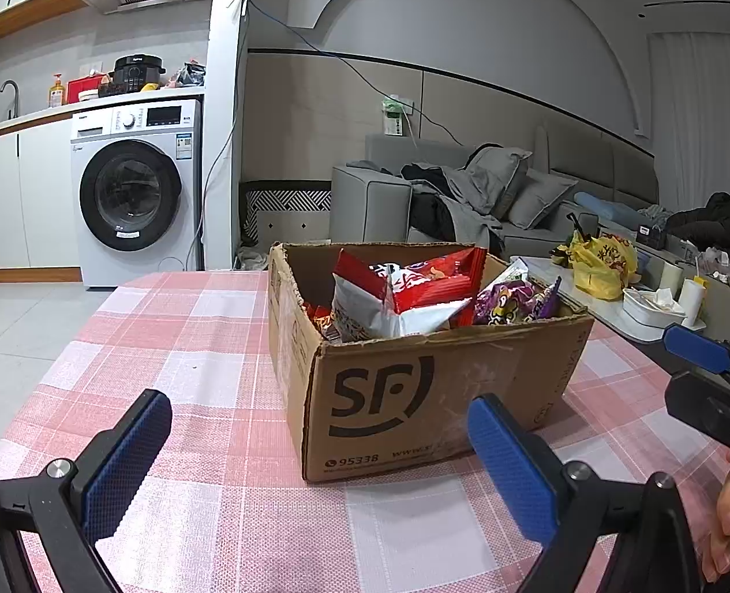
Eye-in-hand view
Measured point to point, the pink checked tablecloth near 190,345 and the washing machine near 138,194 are 1.70 meters apart.
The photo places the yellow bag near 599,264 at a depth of 1.13 meters.
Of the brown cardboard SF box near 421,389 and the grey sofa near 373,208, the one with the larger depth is the grey sofa.
